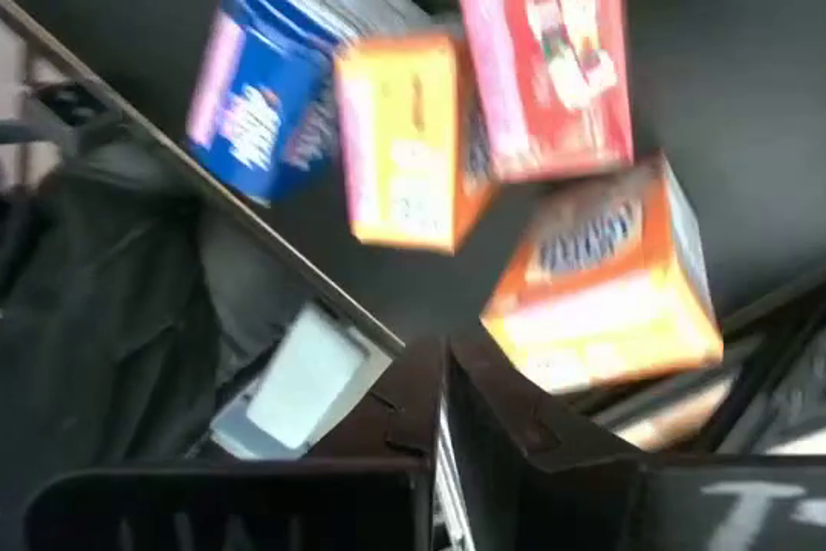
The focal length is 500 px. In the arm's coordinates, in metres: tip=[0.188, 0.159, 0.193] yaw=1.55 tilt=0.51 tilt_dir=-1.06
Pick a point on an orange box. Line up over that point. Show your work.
Orange box: at (597, 316)
Going straight down, the gripper lands at: (588, 110)
Offset right in the image ~ 0.029 m
Offset up in the image ~ -0.035 m
Image right, in the arm's axes = (cos(yaw), sin(yaw)) = (cos(1.55), sin(1.55)) = (0.021, 1.000)
Image up, in the arm's axes = (-sin(yaw), cos(yaw)) = (-1.000, 0.021)
Move = offset right * image right + offset up * image up = 0.029 * (0.021, 1.000) + (-0.035) * (-1.000, 0.021) = (0.036, 0.028) m
Target = tip + move = (0.188, 0.159) + (0.036, 0.028) = (0.224, 0.187) m
Distance to move = sqrt(0.036**2 + 0.028**2) = 0.046 m
Lined up already (within 0.02 m)? 0.046 >= 0.02, so no
